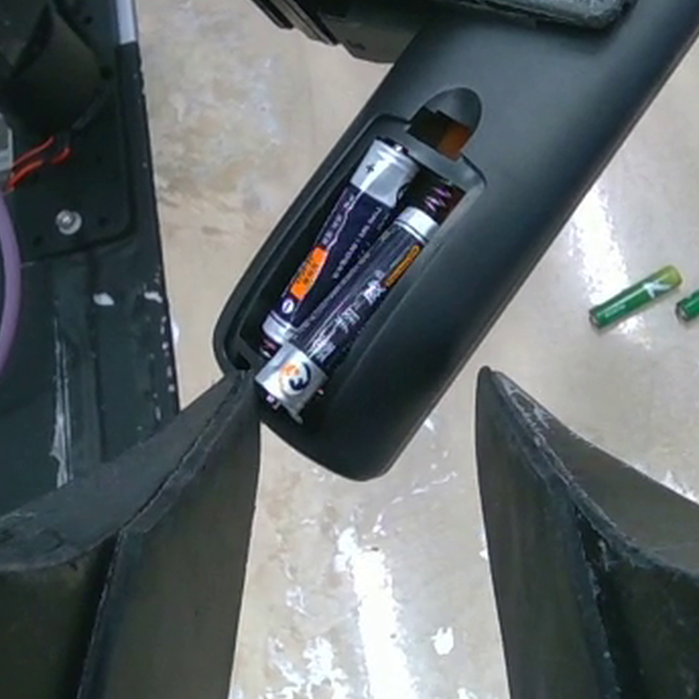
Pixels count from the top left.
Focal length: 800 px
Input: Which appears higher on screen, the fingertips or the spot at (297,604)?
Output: the fingertips
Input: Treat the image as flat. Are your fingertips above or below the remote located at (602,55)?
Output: below
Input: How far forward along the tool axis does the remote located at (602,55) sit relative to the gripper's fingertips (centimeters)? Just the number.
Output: 3.7
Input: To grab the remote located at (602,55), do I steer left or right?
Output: right
